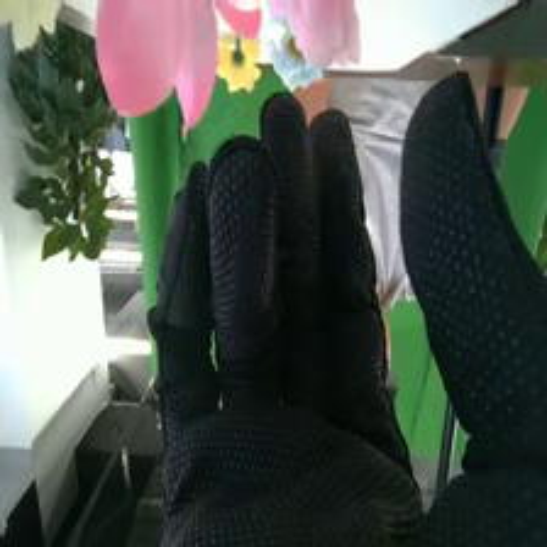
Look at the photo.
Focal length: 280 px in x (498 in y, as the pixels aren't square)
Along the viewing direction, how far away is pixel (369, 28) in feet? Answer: About 0.6 ft.
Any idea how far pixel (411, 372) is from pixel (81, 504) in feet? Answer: About 10.0 ft.
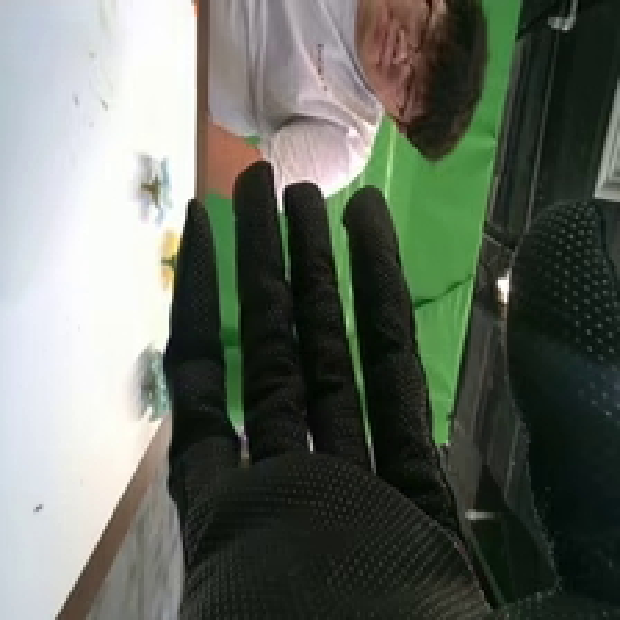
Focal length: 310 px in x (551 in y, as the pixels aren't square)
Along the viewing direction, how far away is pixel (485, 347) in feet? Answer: About 9.5 ft.
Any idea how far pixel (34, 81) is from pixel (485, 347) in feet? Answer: About 10.7 ft.
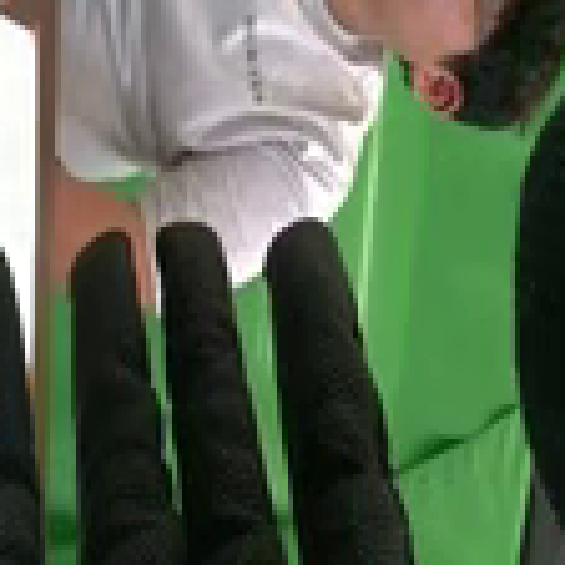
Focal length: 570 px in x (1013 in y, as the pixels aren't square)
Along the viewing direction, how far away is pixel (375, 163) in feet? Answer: About 5.1 ft.
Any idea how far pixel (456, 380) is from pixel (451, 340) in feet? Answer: About 0.2 ft.
